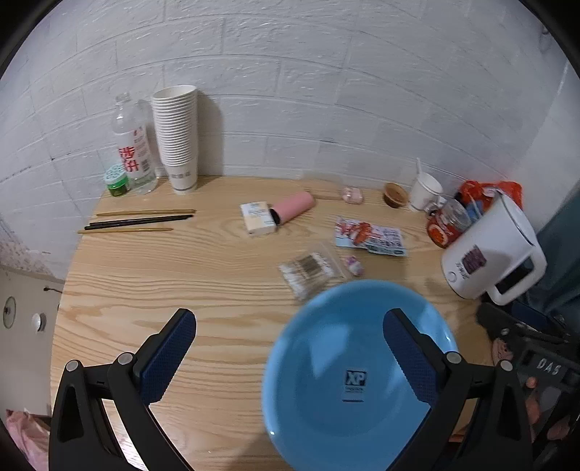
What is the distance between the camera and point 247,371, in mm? Around 254mm.
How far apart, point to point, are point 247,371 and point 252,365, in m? Around 0.011m.
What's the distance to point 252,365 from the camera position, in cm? Around 26.0cm.
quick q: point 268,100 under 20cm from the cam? No.
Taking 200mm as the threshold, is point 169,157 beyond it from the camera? Yes.
